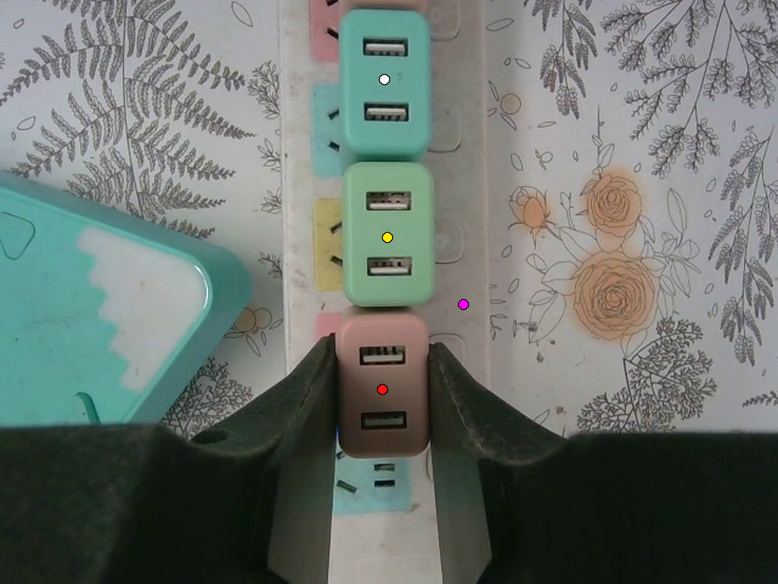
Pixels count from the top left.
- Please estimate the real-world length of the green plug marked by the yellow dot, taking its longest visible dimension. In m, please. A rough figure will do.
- 0.04 metres
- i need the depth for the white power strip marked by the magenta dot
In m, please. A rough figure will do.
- 0.18 metres
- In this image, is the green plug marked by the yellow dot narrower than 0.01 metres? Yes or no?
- no
